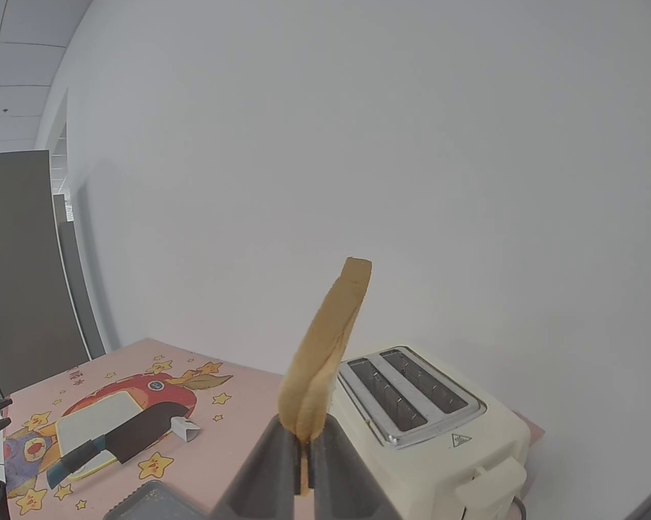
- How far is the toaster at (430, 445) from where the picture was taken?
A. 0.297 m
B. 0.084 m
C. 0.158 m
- C. 0.158 m
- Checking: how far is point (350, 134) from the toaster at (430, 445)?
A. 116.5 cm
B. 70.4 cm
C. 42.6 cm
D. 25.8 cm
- C. 42.6 cm
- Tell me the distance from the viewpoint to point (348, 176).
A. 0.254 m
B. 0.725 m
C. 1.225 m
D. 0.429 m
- D. 0.429 m
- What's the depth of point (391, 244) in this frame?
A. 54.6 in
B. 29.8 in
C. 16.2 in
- C. 16.2 in
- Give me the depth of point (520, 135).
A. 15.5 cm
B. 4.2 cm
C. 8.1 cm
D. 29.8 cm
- D. 29.8 cm
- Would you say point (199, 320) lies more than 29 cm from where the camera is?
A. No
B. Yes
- B. Yes
